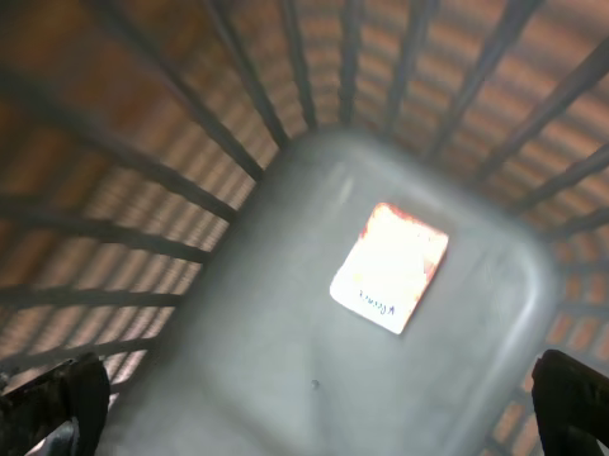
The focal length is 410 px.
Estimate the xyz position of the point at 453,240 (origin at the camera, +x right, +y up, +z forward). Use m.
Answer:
(0.109, -0.009, 0.296)

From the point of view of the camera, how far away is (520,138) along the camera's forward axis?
20.5 centimetres

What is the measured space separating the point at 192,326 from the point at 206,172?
0.121m

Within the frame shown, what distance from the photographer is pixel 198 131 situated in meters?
0.219

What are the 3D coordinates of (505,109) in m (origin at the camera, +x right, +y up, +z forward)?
(0.097, 0.057, 0.194)

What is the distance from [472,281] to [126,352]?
24.2 centimetres

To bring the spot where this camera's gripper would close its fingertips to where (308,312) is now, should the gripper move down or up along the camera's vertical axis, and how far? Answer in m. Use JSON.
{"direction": "down", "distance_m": 0.027}

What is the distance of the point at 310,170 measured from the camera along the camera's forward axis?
0.309 meters

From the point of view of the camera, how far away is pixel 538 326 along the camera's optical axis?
10.74 inches

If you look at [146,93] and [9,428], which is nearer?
[9,428]

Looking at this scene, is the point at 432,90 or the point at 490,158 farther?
the point at 490,158

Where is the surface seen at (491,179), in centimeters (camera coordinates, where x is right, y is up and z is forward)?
(11.9, 3.1, 25.5)

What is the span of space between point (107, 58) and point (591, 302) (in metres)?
0.278

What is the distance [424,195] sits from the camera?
300 mm

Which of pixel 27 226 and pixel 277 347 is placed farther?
pixel 277 347

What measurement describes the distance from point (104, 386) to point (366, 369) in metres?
0.224

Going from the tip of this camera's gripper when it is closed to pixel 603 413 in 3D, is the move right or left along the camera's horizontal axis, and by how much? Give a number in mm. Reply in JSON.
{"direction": "right", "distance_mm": 47}

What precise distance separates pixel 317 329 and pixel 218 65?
187mm

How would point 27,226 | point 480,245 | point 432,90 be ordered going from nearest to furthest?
1. point 27,226
2. point 432,90
3. point 480,245

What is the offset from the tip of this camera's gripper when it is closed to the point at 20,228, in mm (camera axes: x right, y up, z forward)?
(-108, 34, 61)

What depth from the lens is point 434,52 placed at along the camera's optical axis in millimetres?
187

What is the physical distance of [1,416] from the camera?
0.228 ft

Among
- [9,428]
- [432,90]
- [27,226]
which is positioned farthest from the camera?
[432,90]

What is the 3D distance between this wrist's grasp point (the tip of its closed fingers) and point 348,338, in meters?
0.206

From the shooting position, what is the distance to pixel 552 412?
3.19 inches

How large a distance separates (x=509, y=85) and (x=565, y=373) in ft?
0.465

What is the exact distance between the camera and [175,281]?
28.1 centimetres
